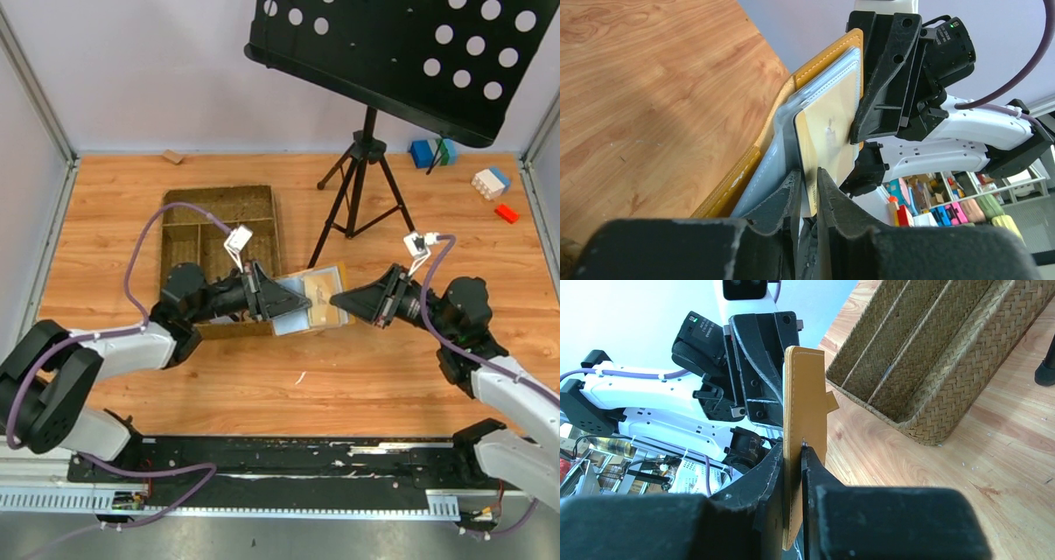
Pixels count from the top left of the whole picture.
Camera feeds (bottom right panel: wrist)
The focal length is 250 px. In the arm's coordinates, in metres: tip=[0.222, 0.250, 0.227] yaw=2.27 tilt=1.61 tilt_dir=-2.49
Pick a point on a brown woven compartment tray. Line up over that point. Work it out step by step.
Brown woven compartment tray: pixel (922, 368)
Where the gripper would land: (969, 528)
Offset right in the picture ≈ 0.037 m, after correcting for the viewing angle (in raw pixels, the point is left of the landing spot)
Offset up in the picture ≈ 0.201 m
Picture right, in the arm's axes = (cos(yaw), sin(yaw)) = (cos(2.27), sin(2.27)) = (-0.644, 0.765)
Picture up, in the arm's axes = (-sin(yaw), cos(yaw)) = (-0.765, -0.644)
Move = offset right · picture right + offset up · picture up = 0.037 · (-0.644, 0.765) + 0.201 · (-0.765, -0.644) = (-0.178, -0.101) m
Goal = tip + move = (0.222, 0.250) + (-0.178, -0.101) = (0.044, 0.149) m
Distance to move = √((-0.178)² + (-0.101)²) = 0.205 m
Lined up before the move (within 0.02 m)? 0.205 ≥ 0.02, so no
